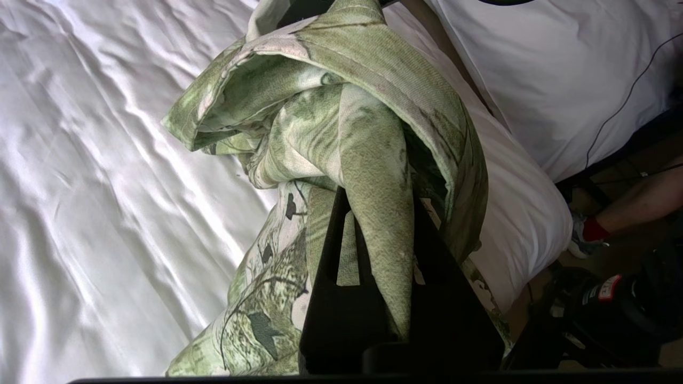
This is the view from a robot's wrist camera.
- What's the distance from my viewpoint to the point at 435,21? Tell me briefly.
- In camera coordinates, the point at 435,21 has a depth of 108.3 centimeters.
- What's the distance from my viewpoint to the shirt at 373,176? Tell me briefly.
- In camera coordinates, the shirt at 373,176 has a depth of 8.0 centimeters.
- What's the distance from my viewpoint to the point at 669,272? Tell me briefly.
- In camera coordinates, the point at 669,272 has a depth of 37.3 centimeters.
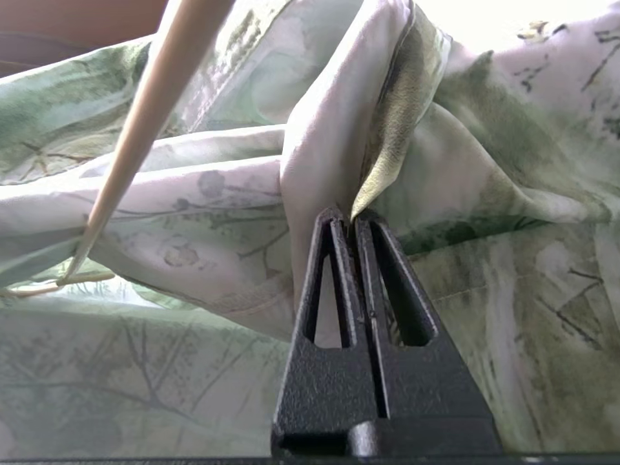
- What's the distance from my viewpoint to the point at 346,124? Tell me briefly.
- In camera coordinates, the point at 346,124 has a depth of 13.0 centimeters.
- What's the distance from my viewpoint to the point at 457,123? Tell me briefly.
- In camera coordinates, the point at 457,123 has a depth of 13.8 centimeters.
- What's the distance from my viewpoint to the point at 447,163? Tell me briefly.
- In camera coordinates, the point at 447,163 has a depth of 14.0 centimeters.
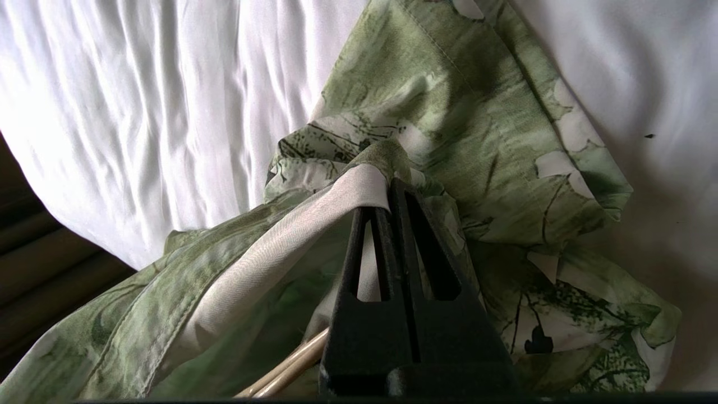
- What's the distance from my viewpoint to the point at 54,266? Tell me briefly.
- In camera coordinates, the point at 54,266 has a depth of 128.7 centimeters.
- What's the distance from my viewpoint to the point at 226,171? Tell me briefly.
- In camera coordinates, the point at 226,171 has a depth of 32.5 centimeters.
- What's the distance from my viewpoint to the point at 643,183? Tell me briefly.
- In camera coordinates, the point at 643,183 has a depth of 17.2 centimeters.
